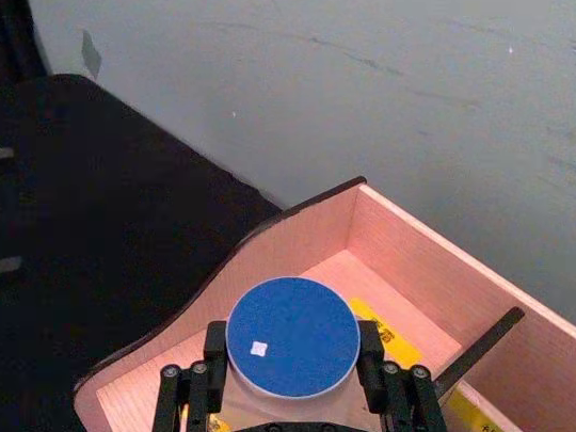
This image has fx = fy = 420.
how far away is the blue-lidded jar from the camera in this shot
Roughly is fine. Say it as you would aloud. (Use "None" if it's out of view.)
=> Fifteen centimetres.
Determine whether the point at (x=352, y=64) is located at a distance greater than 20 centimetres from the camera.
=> Yes.
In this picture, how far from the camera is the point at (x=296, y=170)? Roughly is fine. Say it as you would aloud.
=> Forty-one centimetres.
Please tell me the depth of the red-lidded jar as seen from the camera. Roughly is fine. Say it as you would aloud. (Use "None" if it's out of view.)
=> None
